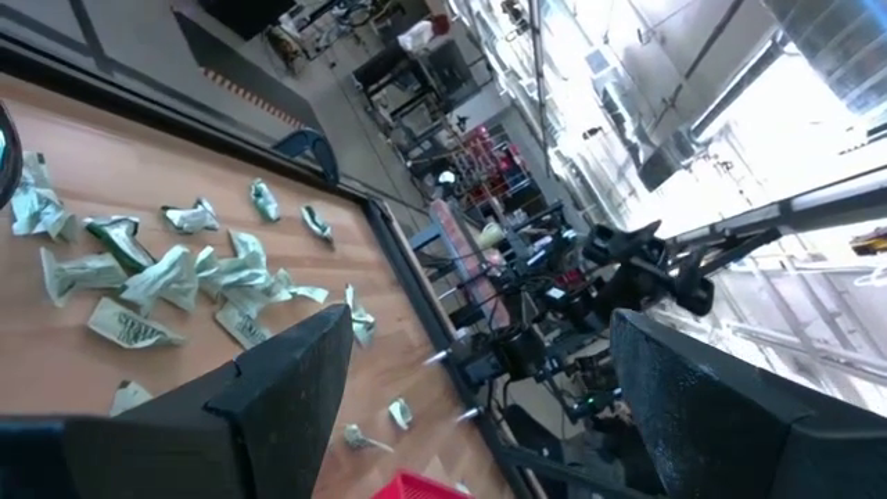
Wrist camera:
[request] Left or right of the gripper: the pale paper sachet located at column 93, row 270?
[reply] Left.
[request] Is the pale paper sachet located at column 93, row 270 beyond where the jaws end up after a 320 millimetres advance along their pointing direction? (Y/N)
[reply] N.
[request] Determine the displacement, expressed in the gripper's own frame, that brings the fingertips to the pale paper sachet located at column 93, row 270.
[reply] 223 millimetres to the left / 45 millimetres down / 150 millimetres forward.
